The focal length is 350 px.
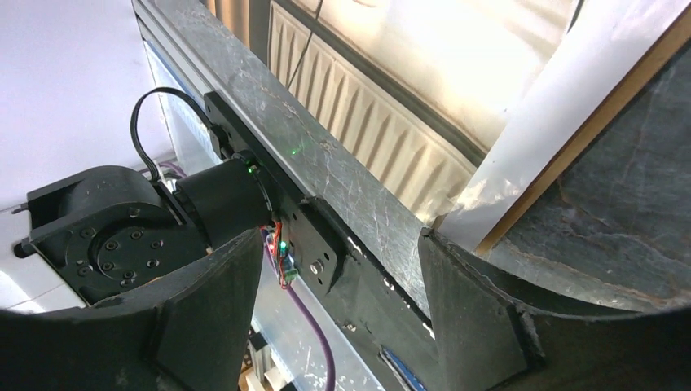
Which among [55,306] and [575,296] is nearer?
[575,296]

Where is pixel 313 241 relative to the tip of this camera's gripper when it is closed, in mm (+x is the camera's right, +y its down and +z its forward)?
(-20, 15, 105)

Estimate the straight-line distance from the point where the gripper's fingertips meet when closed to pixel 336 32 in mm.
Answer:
90

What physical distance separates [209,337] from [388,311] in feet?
0.513

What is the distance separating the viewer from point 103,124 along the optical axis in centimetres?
50.4

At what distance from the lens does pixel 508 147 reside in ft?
0.372

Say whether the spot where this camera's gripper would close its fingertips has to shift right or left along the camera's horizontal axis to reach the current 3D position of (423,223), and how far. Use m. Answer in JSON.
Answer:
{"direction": "right", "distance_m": 0.039}

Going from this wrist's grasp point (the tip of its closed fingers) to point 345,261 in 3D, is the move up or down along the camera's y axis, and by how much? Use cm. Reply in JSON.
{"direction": "down", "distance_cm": 2.8}

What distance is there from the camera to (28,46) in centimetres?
39.2

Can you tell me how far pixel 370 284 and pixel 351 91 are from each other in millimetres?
126

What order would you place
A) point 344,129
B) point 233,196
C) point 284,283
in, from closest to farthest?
point 344,129
point 233,196
point 284,283

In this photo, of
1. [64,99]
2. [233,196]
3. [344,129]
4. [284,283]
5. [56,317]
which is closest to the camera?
[56,317]

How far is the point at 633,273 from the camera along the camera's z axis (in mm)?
99

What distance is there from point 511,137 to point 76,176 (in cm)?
26.5

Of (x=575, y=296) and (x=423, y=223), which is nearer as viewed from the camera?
(x=575, y=296)

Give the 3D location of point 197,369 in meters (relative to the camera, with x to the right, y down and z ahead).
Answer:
(-0.034, 0.040, 0.082)

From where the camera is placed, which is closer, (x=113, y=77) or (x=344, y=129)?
(x=344, y=129)

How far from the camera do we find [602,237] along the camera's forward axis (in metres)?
0.102

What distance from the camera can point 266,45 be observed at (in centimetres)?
21.0

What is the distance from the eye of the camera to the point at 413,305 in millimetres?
201

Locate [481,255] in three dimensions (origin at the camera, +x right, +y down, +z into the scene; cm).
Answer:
(5.6, 2.4, 14.3)

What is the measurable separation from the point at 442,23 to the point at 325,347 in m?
0.261

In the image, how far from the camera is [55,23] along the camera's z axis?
1.284 feet

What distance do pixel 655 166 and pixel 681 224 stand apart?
1.6 cm

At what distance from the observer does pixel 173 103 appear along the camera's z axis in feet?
1.493

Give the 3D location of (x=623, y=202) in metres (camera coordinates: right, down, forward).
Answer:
(0.075, 0.001, 0.094)

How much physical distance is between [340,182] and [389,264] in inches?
2.19
